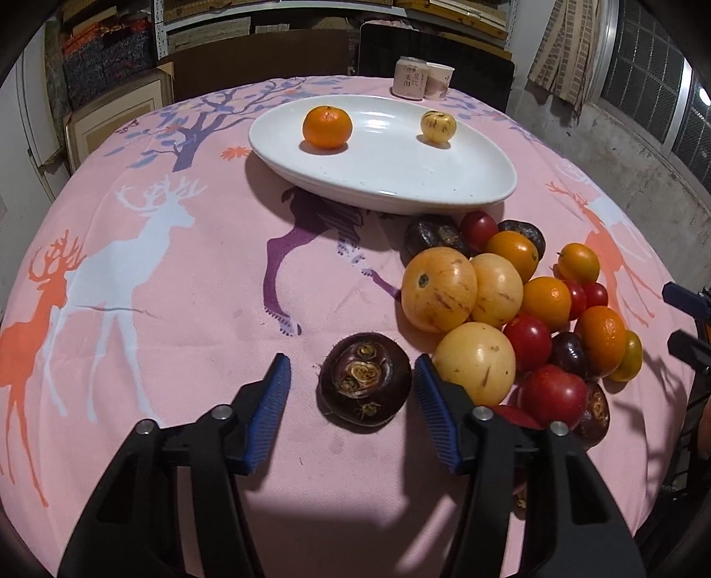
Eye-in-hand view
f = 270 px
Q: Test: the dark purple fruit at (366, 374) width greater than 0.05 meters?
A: no
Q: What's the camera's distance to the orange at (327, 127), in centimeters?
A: 21 centimeters
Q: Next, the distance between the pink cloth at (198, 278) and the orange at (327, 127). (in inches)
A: 7 inches
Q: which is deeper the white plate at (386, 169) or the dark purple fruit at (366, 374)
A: the white plate
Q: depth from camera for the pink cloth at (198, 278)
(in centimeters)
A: 15 centimeters
